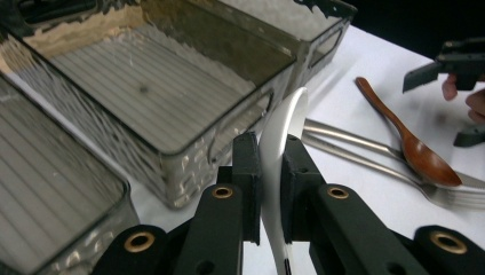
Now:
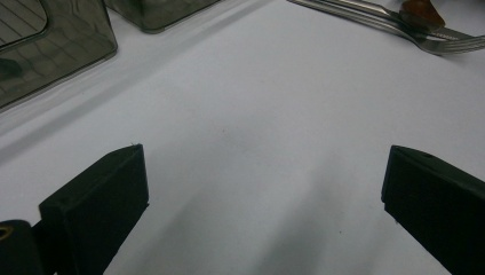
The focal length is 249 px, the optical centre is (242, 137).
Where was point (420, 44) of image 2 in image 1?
[427, 192]
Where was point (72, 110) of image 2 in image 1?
out of view
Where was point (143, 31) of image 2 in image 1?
[168, 207]
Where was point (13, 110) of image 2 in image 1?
out of view
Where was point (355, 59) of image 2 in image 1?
hidden
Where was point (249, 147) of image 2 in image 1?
out of view
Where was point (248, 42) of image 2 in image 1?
hidden
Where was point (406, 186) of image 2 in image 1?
on the gripper
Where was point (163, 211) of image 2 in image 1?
out of view
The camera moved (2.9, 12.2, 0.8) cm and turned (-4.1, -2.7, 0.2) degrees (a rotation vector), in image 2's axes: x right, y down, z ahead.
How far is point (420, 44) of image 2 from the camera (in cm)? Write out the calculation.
Match in image 1: (427, 192)
Lens distortion: small
Corrected for the turn = (427, 192) rotated by (4.1, 2.7, -0.2) degrees = (443, 175)
Disparity in y = 175 - 44 = 131 px
Pixels from centre = 175 - 137 = 38 px
Depth = (focal length * move down - pixels from centre * move ahead) / disparity = (249 * 12.2 - 38 * 0.8) / 131 = (3037.8 - 30.4) / 131 = 3007.4 / 131 = 23.0 cm
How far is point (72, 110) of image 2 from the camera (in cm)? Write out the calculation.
Match in image 1: out of view, so can't triangulate
Estimated depth ~ 14.2 cm
